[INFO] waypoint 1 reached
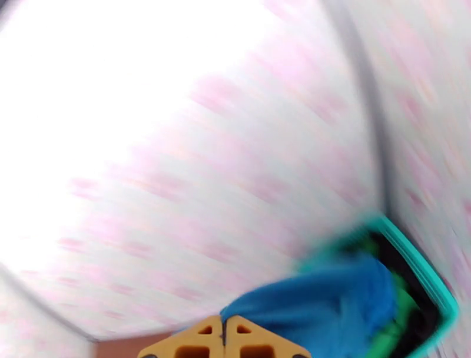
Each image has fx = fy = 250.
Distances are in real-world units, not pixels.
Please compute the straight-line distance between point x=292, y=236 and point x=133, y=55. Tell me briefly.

Straight-line distance, point x=292, y=236 to point x=133, y=55: 48.4 centimetres.

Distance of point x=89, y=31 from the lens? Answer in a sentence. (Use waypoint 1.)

The z-distance from the camera to point x=89, y=31 is 27.9 centimetres.

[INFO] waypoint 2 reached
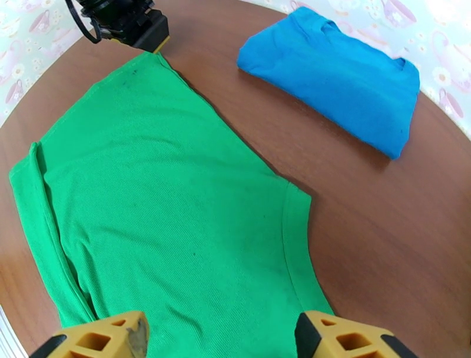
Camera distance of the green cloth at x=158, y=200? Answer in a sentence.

Looking through the camera, the green cloth at x=158, y=200 is about 24.8 centimetres away.

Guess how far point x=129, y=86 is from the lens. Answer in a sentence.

In camera coordinates, point x=129, y=86 has a depth of 30.4 centimetres.

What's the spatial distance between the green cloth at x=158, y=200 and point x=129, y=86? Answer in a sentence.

As the crow flies, the green cloth at x=158, y=200 to point x=129, y=86 is 18.2 centimetres.

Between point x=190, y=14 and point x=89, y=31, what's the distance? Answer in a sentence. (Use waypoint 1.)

The 3D distance between point x=190, y=14 and point x=89, y=31 comes to 17.1 centimetres.

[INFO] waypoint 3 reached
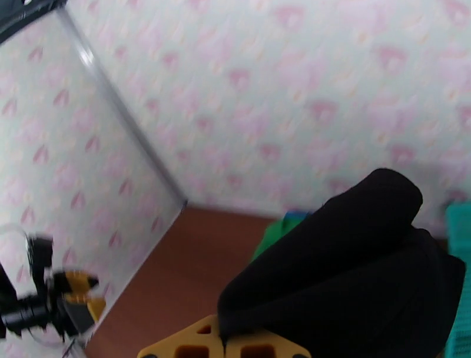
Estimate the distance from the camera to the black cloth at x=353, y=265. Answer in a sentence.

Relative to the camera, the black cloth at x=353, y=265 sits at a depth of 10.1 centimetres.

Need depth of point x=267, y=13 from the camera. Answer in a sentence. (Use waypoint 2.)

Judging by eye, point x=267, y=13 is 33.9 centimetres from the camera.

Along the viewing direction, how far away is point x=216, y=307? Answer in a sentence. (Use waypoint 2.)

Point x=216, y=307 has a depth from the camera of 21.1 centimetres.

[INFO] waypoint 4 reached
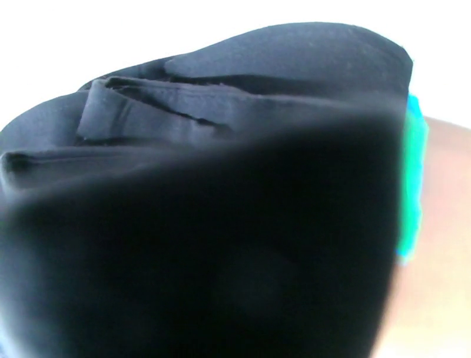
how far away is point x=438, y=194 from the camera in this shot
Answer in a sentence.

Judging by eye, point x=438, y=194 is 21.9 centimetres from the camera.

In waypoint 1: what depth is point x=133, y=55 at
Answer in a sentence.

The depth of point x=133, y=55 is 31.7 centimetres.

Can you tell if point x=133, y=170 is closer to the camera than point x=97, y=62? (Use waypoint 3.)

No.

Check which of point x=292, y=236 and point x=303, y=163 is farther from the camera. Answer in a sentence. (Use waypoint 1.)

Measured from the camera, the farther of point x=292, y=236 and point x=303, y=163 is point x=292, y=236.

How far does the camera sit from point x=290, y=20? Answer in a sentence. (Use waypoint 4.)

The depth of point x=290, y=20 is 24.3 centimetres.

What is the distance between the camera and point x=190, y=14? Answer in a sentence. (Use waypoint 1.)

Judging by eye, point x=190, y=14 is 28.6 centimetres from the camera.

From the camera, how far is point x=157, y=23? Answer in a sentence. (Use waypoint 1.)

The camera's distance to point x=157, y=23 comes out to 29.0 centimetres.

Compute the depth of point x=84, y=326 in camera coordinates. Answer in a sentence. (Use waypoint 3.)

Judging by eye, point x=84, y=326 is 26.5 centimetres from the camera.

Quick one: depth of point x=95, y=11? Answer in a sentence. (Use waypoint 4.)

Point x=95, y=11 sits 27.9 centimetres from the camera.

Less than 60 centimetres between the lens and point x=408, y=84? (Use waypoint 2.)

Yes.

